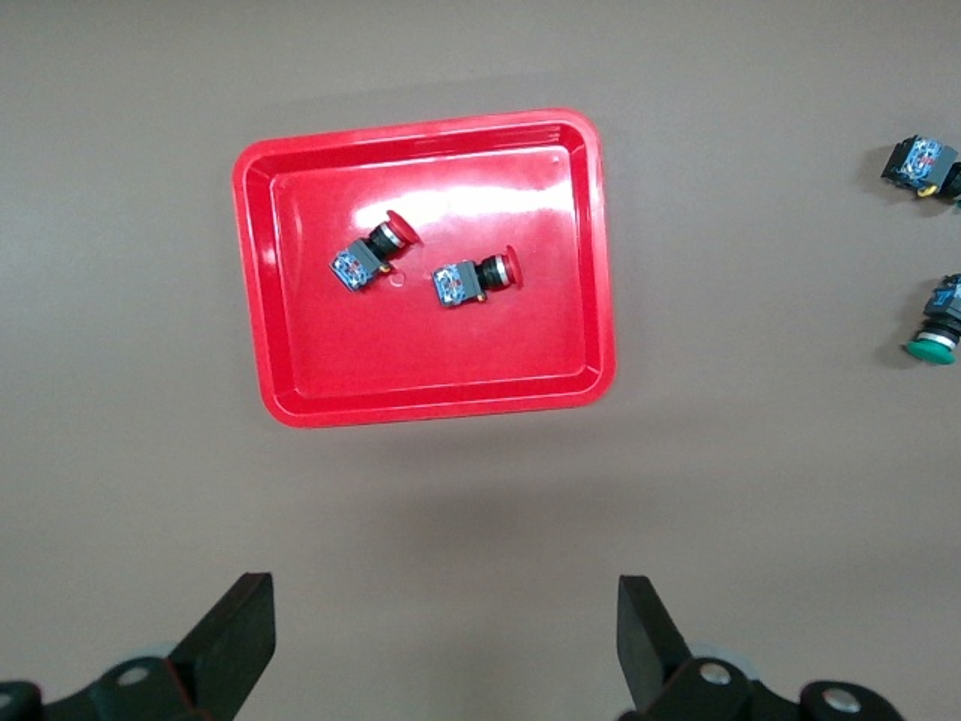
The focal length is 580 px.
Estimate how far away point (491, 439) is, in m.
0.574
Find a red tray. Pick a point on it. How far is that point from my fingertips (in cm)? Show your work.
Where the fingertips would meet: pixel (448, 587), depth: about 16.4 cm
Red tray: pixel (482, 184), depth: about 53.8 cm
Ahead = object depth - fingertip depth = 53.8 - 16.4 = 37.4 cm
Right of the fingertips: about 0.8 cm
Down from the fingertips: about -23.2 cm
Straight-line distance = sqrt(ahead^2 + right^2 + down^2) = sqrt(37.4^2 + 0.8^2 + (-23.2)^2) = 44.0 cm
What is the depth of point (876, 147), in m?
0.519
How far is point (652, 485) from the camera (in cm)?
57.3
